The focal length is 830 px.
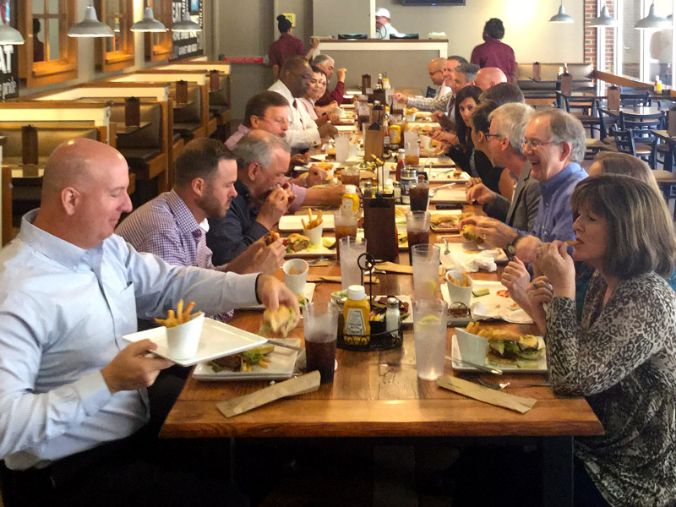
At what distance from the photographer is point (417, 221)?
107 inches

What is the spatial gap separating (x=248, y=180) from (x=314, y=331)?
1685 millimetres

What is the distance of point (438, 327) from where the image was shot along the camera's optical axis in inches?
69.5

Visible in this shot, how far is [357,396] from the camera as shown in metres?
1.68

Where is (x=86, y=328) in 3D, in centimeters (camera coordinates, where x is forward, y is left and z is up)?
(180, 55, -16)

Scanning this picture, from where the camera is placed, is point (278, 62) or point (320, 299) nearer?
point (320, 299)

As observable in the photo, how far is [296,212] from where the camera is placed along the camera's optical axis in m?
3.62

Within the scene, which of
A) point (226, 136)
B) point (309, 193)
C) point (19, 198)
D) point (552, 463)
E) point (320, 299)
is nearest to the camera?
point (552, 463)

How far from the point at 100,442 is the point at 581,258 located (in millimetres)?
1163

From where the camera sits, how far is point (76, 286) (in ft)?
5.93

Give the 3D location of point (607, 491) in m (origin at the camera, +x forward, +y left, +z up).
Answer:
(1.79, -0.59, -0.52)

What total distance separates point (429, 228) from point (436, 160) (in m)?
2.14

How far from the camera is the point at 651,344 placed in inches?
67.7

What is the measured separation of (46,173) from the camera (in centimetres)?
180

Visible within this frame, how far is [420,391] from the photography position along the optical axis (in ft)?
5.60

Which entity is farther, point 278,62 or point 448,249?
point 278,62

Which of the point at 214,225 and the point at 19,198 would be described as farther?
the point at 19,198

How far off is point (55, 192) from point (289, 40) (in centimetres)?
970

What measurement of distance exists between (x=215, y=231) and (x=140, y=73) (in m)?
6.13

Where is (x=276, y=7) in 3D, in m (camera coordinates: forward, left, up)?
(12.62, 0.93, 3.76)

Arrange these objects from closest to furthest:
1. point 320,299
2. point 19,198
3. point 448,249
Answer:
point 320,299, point 448,249, point 19,198

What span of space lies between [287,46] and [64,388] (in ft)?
32.7

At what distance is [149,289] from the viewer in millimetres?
2218
